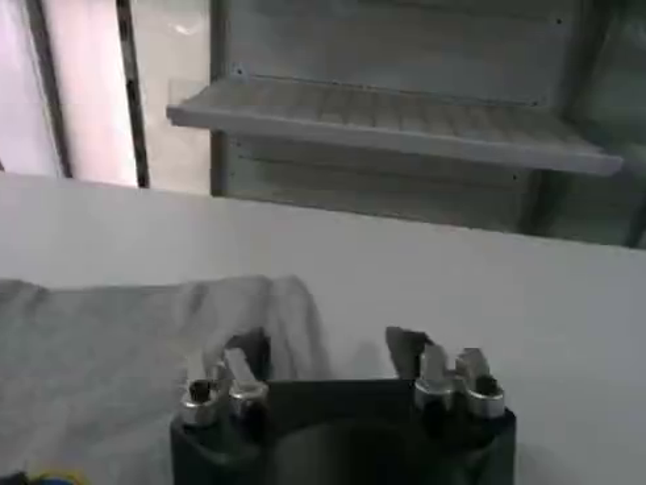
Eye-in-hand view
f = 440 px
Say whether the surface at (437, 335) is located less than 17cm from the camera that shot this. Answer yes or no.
No.

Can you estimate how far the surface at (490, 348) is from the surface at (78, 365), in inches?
Just about 8.4in.

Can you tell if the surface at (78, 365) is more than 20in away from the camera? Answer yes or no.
No.

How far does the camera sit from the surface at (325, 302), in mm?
Depth: 264mm.

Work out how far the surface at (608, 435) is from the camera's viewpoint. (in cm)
Estimated at 19.7cm.

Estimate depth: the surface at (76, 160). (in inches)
65.0in.

